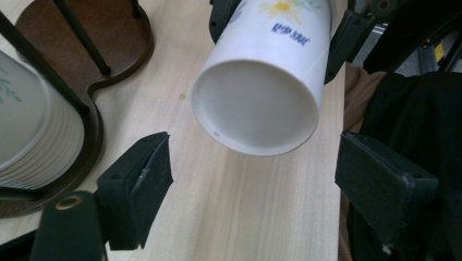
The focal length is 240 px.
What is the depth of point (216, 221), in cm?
17.4
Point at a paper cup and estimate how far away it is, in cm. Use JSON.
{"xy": [257, 95], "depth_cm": 9.3}
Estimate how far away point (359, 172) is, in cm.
8.3
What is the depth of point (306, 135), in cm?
9.7
